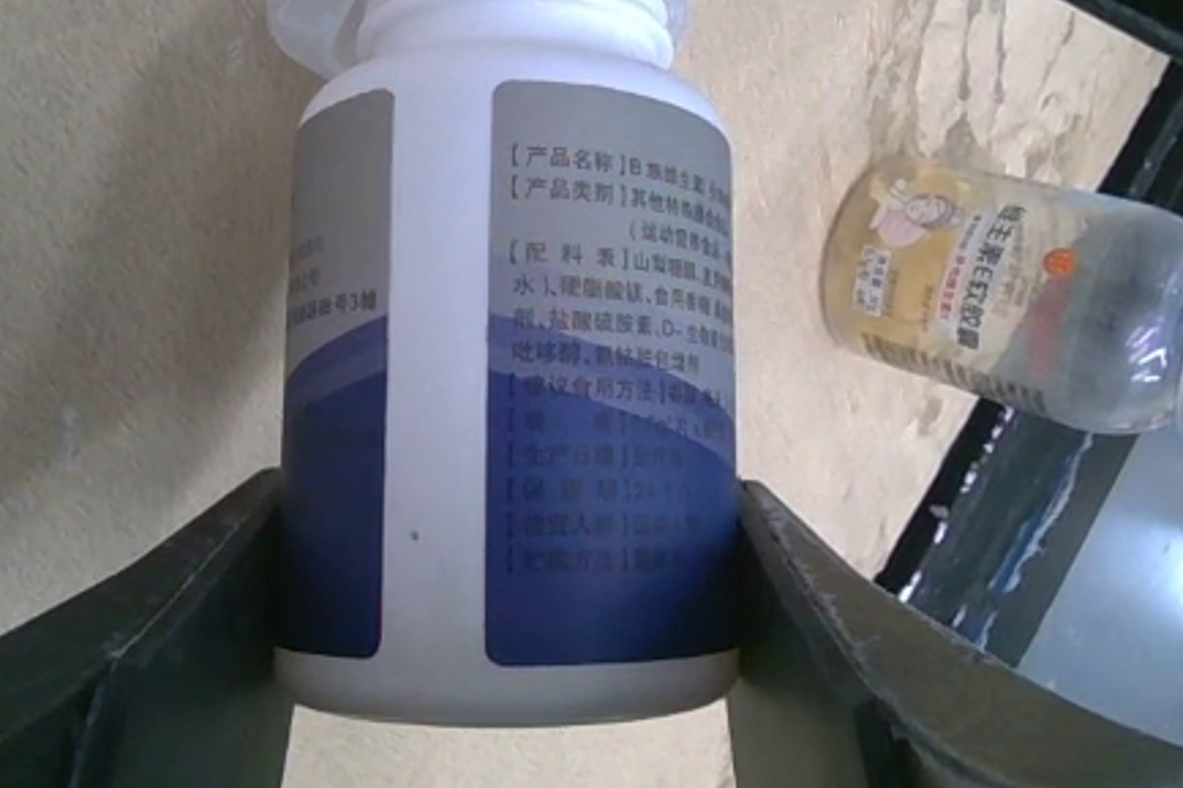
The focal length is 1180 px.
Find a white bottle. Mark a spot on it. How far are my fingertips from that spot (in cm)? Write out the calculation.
Where the fingertips would meet: pixel (515, 495), depth: about 14.8 cm
White bottle: pixel (505, 533), depth: about 10.8 cm
Ahead = object depth - fingertip depth = 10.8 - 14.8 = -4.0 cm
Right of the fingertips: about 0.1 cm
Down from the fingertips: about -0.3 cm
Straight-line distance = sqrt(ahead^2 + right^2 + down^2) = sqrt((-4.0)^2 + 0.1^2 + (-0.3)^2) = 4.0 cm
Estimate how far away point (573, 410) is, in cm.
11.1
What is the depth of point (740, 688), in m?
0.123
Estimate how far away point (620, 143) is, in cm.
11.8
